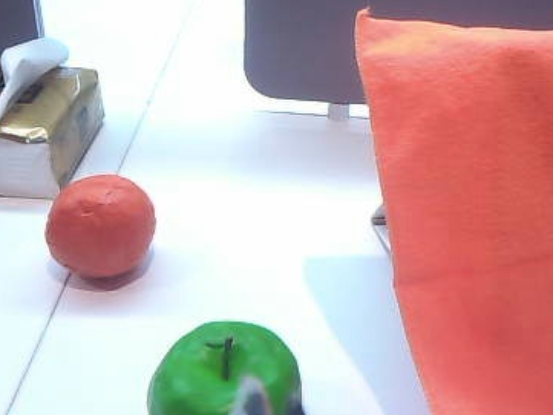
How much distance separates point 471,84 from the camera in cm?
34.3

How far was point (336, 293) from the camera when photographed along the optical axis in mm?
516

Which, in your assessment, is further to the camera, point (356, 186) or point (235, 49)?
point (235, 49)

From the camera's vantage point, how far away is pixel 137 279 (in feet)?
1.718

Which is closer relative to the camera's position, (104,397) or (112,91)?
(104,397)

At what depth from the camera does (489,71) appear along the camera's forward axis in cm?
34.3

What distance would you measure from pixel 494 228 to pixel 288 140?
35.3 centimetres

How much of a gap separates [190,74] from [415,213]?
500mm

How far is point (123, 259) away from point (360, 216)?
203 mm

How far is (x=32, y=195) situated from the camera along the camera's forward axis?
598mm

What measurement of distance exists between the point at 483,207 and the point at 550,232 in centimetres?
4.2

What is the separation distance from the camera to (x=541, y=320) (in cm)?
38.1

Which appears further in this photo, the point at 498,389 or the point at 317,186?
the point at 317,186

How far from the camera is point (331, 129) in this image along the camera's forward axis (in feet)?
2.347

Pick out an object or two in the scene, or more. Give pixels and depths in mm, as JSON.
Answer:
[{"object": "orange fruit", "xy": [103, 227], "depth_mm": 479}, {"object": "gold tissue box", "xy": [13, 133], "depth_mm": 568}, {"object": "green apple", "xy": [222, 386], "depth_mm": 362}]

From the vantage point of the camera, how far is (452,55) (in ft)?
1.134

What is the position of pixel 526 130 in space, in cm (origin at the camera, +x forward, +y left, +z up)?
(35.3, -13.1, 4.0)

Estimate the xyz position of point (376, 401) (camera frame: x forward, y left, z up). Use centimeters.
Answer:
(43.7, -6.2, -11.9)
